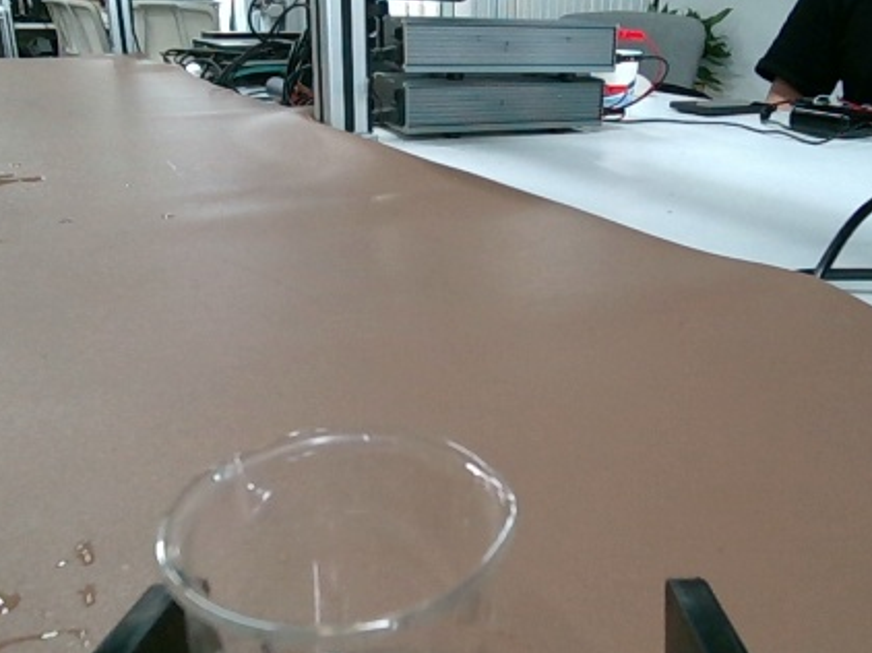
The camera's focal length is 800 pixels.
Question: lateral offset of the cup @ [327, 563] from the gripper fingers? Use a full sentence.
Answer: Seen from the wrist camera, the cup @ [327, 563] is offset from the fingertips by 2.6 centimetres left.

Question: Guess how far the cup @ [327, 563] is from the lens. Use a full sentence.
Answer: In camera coordinates, the cup @ [327, 563] has a depth of 18.4 centimetres.

